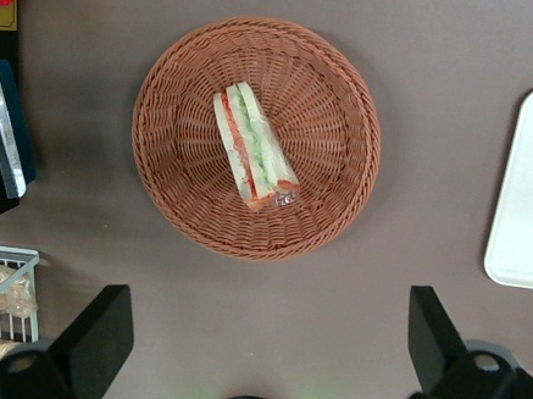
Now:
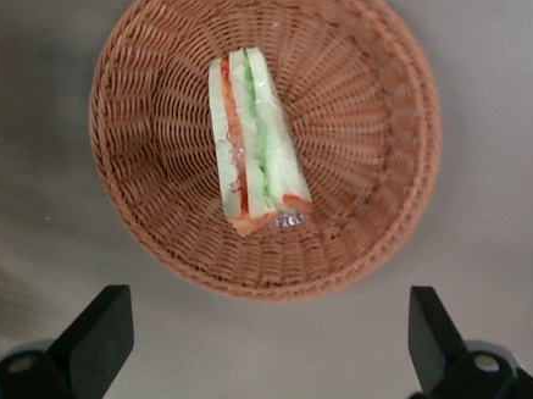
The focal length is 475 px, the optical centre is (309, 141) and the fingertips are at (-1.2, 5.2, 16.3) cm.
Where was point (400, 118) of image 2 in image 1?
[352, 117]
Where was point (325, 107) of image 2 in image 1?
[298, 116]
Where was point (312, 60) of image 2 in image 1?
[285, 84]
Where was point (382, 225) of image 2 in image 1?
[350, 193]
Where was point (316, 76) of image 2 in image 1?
[289, 95]
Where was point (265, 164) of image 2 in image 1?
[262, 162]
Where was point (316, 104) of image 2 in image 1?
[292, 115]
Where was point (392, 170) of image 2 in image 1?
[352, 153]
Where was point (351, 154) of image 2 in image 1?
[322, 146]
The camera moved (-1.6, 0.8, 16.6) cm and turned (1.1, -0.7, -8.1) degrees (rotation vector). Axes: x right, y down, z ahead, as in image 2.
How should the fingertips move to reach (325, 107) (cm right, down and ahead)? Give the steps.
In image 1: (298, 116)
Lens distortion: small
Without the rotation = (298, 116) rotated by (-1.1, 0.7, 8.1) degrees = (307, 124)
Disparity in x = 307 - 325 = -18 px
Pixels from centre = 307 - 309 = -2 px
Depth = (focal length * move right - pixels from centre * move ahead) / disparity = (475 * (-1.6) - (-2) * 16.6) / (-18) = (-760 - (-33.2)) / (-18) = -726.8 / (-18) = 40.4 cm
Right of the camera = (x - centre x) * depth / focal length = (325 - 309) * 40.4 / 475 = 1.4 cm
Down from the camera = (y - centre y) * depth / focal length = (107 - 141) * 40.4 / 475 = -2.9 cm
Offset = (right, down, depth) - fingertips = (1.4, -2.9, 40.4) - (-1.2, 5.2, 16.3) = (2.6, -8.1, 24.1) cm
Between the fingers? no
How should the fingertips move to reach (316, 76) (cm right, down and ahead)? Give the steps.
In image 1: (289, 95)
Lens distortion: small
Without the rotation = (289, 95) rotated by (-1.1, 0.7, 8.1) degrees = (301, 102)
Disparity in y = 102 - 76 = 26 px
Pixels from centre = 102 - 141 = -39 px
Depth = (focal length * move down - pixels from centre * move ahead) / disparity = (475 * 0.8 - (-39) * 16.6) / 26 = (380 - (-647.4)) / 26 = 1027.4 / 26 = 39.5 cm
Right of the camera = (x - centre x) * depth / focal length = (316 - 309) * 39.5 / 475 = 0.6 cm
Down from the camera = (y - centre y) * depth / focal length = (76 - 141) * 39.5 / 475 = -5.4 cm
Offset = (right, down, depth) - fingertips = (0.6, -5.4, 39.5) - (-1.2, 5.2, 16.3) = (1.8, -10.6, 23.2) cm
Between the fingers? no
